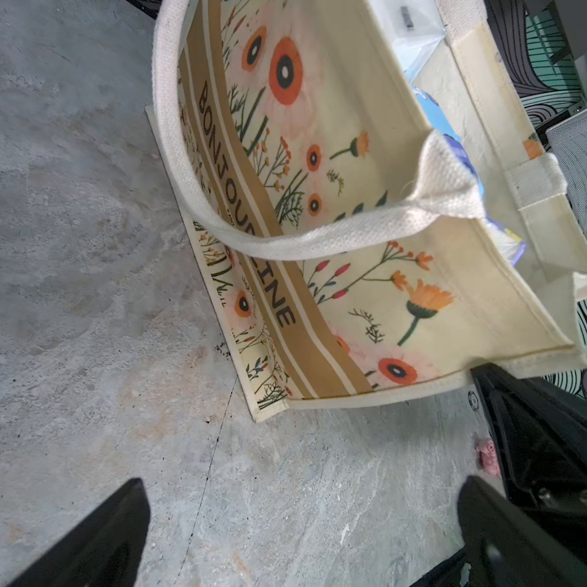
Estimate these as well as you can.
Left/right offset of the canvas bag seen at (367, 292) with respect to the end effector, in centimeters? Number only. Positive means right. 3.7
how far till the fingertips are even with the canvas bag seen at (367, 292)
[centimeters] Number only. 11.0
